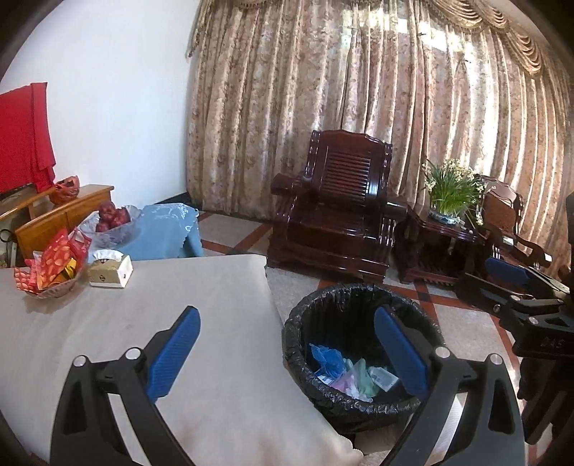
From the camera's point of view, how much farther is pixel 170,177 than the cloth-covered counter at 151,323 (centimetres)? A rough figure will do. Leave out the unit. 186
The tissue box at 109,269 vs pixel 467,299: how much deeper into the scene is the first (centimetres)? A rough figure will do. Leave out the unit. 31
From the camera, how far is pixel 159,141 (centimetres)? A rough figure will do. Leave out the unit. 189
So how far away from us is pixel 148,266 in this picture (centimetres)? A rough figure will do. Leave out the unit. 54
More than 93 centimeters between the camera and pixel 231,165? Yes
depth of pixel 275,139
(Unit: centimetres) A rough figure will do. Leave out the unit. 196
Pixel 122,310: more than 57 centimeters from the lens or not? No
